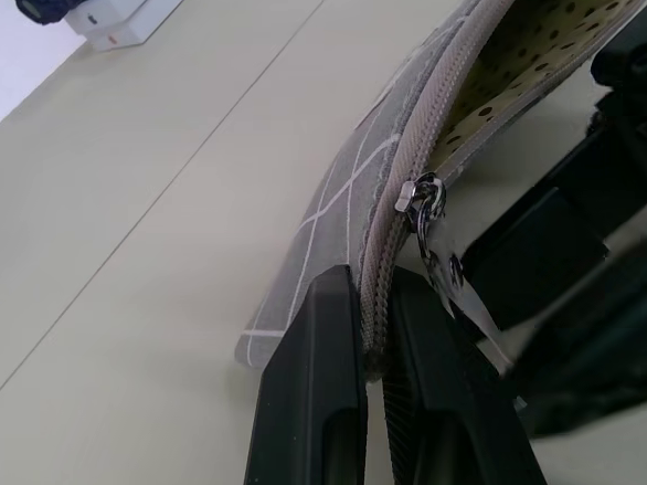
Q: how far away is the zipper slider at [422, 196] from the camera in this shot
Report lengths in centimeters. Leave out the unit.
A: 8.2
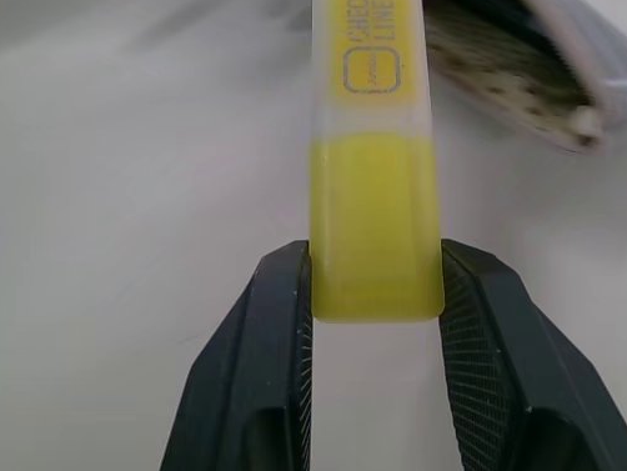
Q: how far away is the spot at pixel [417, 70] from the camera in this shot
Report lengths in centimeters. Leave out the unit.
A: 10.1
